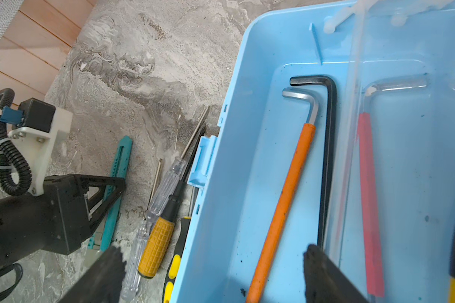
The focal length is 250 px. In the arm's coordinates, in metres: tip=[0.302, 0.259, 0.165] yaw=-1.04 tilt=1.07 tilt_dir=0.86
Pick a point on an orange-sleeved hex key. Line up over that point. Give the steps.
Orange-sleeved hex key: at (293, 93)
Going straight down, the gripper lands at: (299, 262)
Offset right in the picture: about 0.022 m (as if seen from straight overhead; perspective puts the point's pixel left of the landing spot)
Offset up in the picture: about 0.142 m
Picture right, in the arm's axes = (cos(yaw), sin(yaw)) = (cos(-1.04), sin(-1.04)) = (0.506, -0.862)
Picture up, in the arm's axes = (-sin(yaw), cos(yaw)) = (0.862, 0.506)
Move = offset right * picture right + offset up * picture up = 0.022 * (0.506, -0.862) + 0.142 * (0.862, 0.506) = (0.134, 0.053) m
Goal = tip + move = (0.302, 0.259) + (0.134, 0.053) = (0.436, 0.312) m
Distance to move = sqrt(0.134^2 + 0.053^2) = 0.144 m
Lined up already (within 0.02 m)? 0.144 >= 0.02, so no
